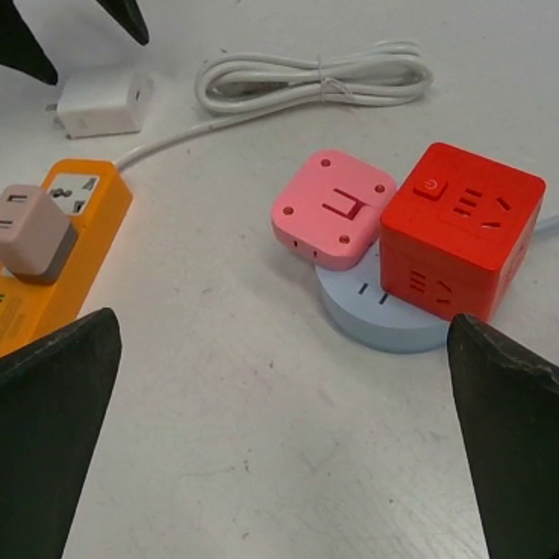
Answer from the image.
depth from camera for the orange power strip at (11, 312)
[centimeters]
Roughly 34.2 cm.

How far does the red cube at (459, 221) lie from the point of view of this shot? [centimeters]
Close to 26.5 cm.

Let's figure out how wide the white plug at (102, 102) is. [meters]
I'd estimate 0.069 m.

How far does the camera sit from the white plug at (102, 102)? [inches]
It's roughly 17.3 in from the lens.

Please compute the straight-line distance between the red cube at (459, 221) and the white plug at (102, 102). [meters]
They're about 0.299 m apart.

